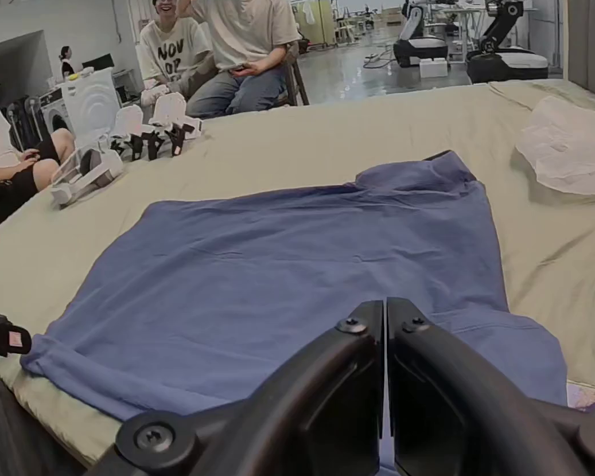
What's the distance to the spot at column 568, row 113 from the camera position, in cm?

Around 41.4 centimeters

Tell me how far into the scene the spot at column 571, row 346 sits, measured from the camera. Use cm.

Around 22.4 centimeters

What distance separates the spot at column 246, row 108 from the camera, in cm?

Around 132.5 centimeters

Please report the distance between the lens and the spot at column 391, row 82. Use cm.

Around 316.6 centimeters

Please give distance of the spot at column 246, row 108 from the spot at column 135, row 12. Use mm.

Around 7356 millimeters

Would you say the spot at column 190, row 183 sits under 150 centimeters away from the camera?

Yep

